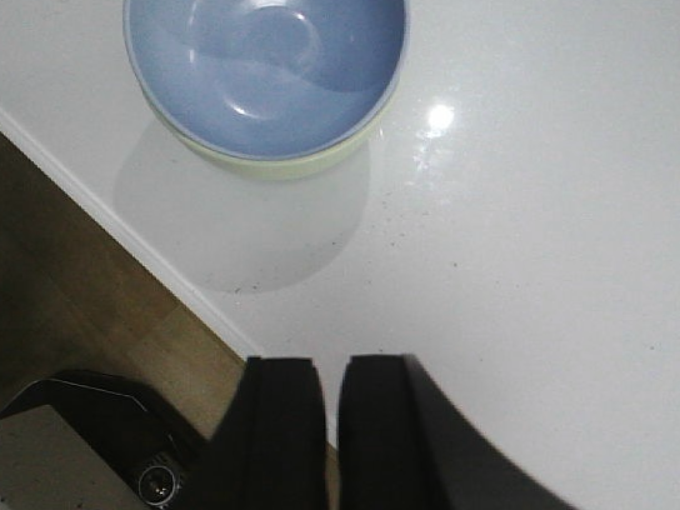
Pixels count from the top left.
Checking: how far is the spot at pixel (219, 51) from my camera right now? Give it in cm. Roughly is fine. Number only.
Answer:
34
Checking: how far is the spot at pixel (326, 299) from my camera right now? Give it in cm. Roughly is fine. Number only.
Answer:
33
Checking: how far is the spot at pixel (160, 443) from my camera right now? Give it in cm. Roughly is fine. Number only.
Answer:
96
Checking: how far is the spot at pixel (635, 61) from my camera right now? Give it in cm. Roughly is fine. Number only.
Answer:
38
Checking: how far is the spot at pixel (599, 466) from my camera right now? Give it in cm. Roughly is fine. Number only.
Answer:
31
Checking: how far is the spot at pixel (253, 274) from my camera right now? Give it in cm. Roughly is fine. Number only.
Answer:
33
